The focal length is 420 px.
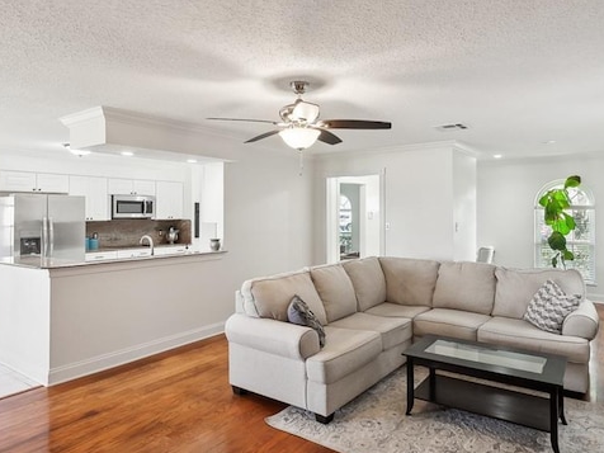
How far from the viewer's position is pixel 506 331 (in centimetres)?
349

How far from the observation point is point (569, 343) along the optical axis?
316 cm

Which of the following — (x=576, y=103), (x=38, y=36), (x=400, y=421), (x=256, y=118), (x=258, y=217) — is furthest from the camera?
(x=258, y=217)

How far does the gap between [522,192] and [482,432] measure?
5511 mm

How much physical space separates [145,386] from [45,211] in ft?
13.1

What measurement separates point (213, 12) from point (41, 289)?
312 centimetres

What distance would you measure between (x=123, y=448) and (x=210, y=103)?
2694 mm

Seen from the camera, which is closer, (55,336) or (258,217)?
(55,336)

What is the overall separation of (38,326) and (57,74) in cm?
226

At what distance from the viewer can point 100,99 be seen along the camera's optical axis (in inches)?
145

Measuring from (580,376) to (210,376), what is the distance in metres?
3.11

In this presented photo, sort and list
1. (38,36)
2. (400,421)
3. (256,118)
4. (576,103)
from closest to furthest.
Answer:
(38,36), (400,421), (576,103), (256,118)

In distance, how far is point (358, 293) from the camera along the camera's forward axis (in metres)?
4.46

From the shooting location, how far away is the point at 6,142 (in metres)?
5.93

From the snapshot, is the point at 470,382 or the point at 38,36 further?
the point at 470,382

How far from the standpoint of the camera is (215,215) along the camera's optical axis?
551 cm

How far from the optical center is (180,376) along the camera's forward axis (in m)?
3.96

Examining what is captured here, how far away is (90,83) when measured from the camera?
3.24 m

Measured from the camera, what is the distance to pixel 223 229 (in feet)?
17.8

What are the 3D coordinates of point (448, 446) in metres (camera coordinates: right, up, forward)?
(0.93, -1.38, 2.61)

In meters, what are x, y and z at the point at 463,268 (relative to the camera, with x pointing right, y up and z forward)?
(1.77, -0.46, 4.51)

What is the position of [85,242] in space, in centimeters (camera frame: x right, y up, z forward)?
(-338, -26, 695)
